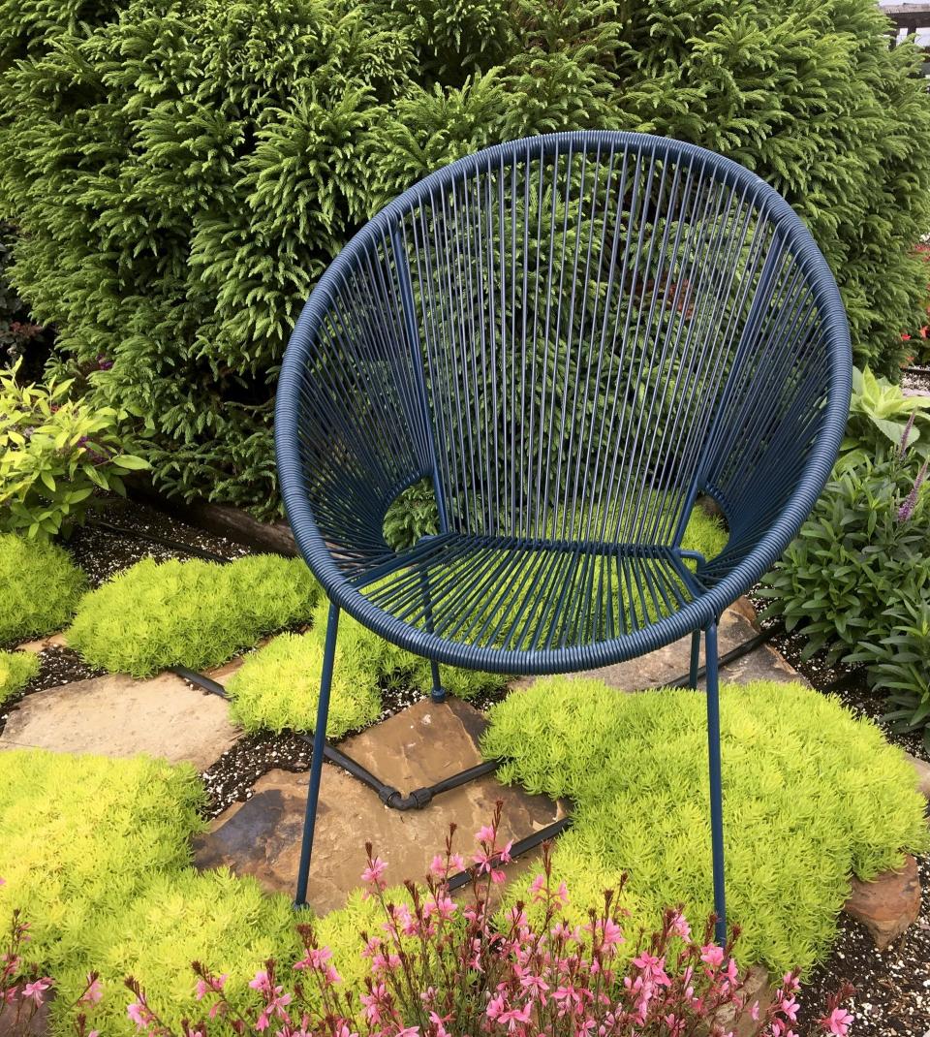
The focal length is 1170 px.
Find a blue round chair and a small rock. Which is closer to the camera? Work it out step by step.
Blue round chair: pixel (562, 412), depth ≈ 164.9 cm
Small rock: pixel (886, 902), depth ≈ 148.0 cm
Comparison: 148.0 < 164.9
Answer: small rock
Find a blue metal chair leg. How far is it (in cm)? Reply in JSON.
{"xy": [717, 785], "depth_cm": 131.0}
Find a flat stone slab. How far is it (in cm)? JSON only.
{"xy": [366, 815], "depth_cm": 160.7}
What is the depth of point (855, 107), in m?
2.171
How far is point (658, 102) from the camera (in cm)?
199.7
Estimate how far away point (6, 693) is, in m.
1.926
